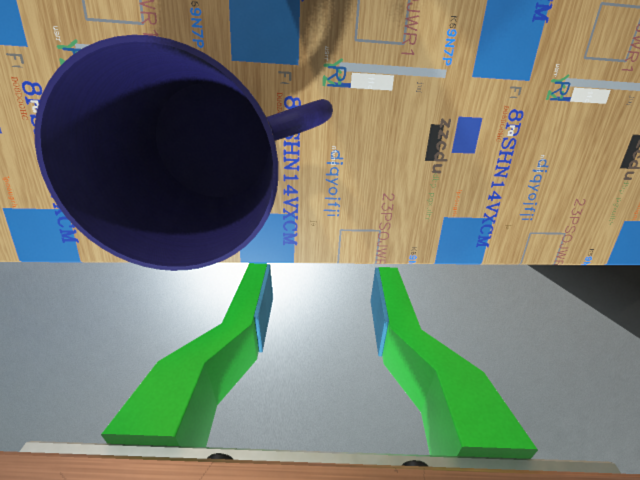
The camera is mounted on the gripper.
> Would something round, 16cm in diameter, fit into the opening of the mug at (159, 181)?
no
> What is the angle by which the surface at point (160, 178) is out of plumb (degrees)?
5
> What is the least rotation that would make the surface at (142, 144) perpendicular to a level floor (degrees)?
5
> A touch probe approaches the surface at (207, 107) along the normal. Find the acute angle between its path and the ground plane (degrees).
90
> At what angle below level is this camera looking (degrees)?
67
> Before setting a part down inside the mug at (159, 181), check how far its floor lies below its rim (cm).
9
